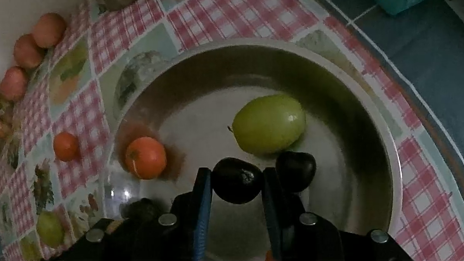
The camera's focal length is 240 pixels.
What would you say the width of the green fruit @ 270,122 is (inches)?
roughly 1.9 inches
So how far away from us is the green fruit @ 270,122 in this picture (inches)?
roughly 5.9 inches
